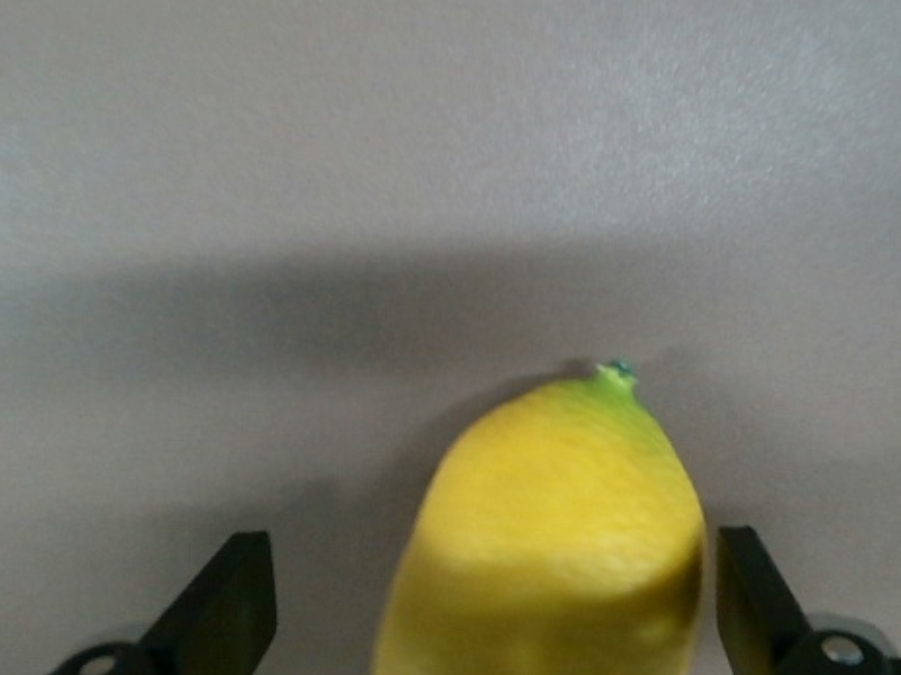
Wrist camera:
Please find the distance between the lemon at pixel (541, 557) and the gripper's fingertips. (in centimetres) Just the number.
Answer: 3.4
